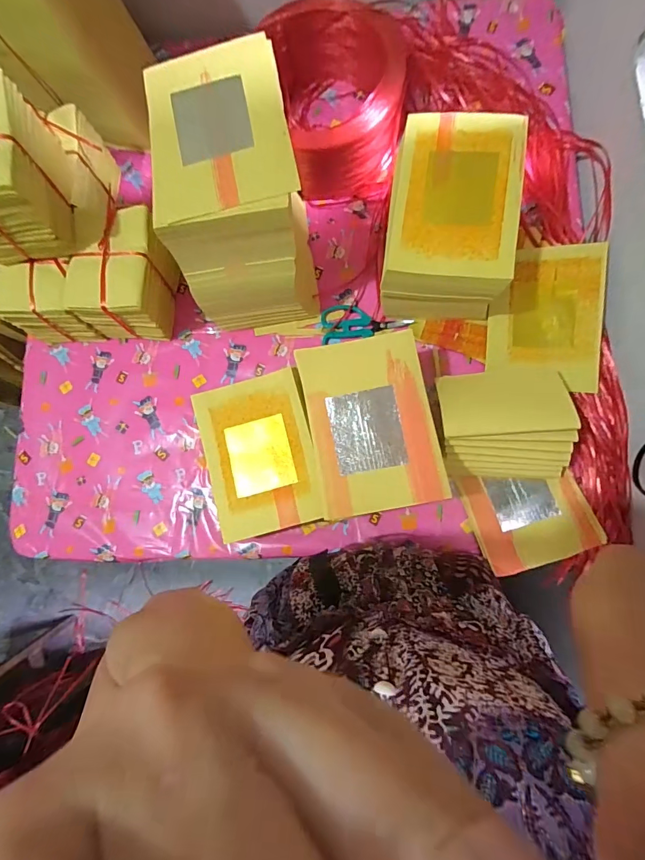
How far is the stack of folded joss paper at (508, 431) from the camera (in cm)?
57.0
